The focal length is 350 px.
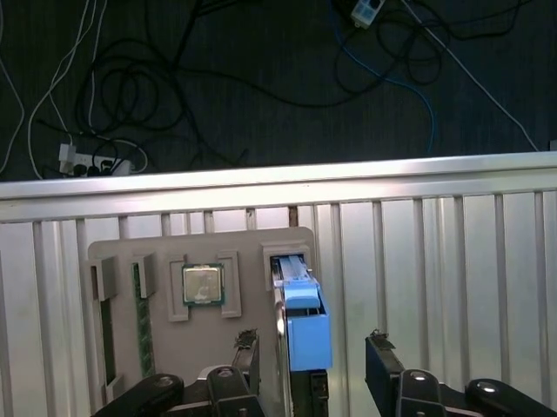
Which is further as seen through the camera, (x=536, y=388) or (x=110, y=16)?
(x=110, y=16)

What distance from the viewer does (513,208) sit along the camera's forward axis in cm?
32.9

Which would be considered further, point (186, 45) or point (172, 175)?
point (186, 45)

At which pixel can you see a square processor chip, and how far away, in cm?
[202,283], 30.2 cm

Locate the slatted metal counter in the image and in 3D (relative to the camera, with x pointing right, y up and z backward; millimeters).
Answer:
[434, 261], at (150, -47, -329)

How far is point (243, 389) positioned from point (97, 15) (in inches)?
54.43

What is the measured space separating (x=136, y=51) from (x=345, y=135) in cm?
74.8

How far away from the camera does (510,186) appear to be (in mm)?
328

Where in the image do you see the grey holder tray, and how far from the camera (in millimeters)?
(157, 252), 311 millimeters

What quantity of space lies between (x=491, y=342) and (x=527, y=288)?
0.209 feet

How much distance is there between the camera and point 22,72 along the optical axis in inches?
44.60

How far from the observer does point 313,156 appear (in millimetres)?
1153

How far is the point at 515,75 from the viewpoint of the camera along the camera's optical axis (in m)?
1.17

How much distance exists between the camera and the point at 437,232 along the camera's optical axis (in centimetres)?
32.8

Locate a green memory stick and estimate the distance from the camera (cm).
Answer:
[138,321], 29.0 cm

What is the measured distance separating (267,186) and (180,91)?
94.9 cm

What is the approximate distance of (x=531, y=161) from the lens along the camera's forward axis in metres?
0.33

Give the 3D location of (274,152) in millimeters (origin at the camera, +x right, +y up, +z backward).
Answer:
(-12, 201, -1148)

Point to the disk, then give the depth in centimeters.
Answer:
(300, 301), 16.1 centimeters

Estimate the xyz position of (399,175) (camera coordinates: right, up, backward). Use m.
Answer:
(0.114, 0.036, -0.326)

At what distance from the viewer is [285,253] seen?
11.30 inches

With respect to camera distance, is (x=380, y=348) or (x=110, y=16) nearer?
(x=380, y=348)
